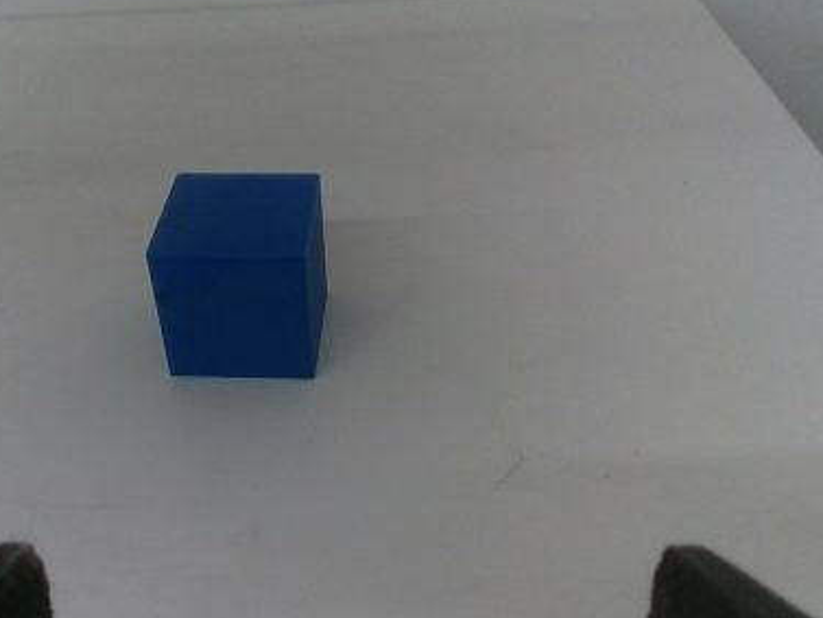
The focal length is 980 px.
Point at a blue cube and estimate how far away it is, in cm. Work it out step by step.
Pixel: (239, 274)
Edges: (236, 175), (236, 376)
Size in the image = 376 - 175 = 201 px
Physical size ≈ 6.9 cm
Distance from the camera = focal length × physical size / size in the image = 980 × 6.9 / 201 = 33.6 cm
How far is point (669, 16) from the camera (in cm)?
55.6
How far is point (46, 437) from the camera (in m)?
0.321
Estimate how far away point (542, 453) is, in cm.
30.0
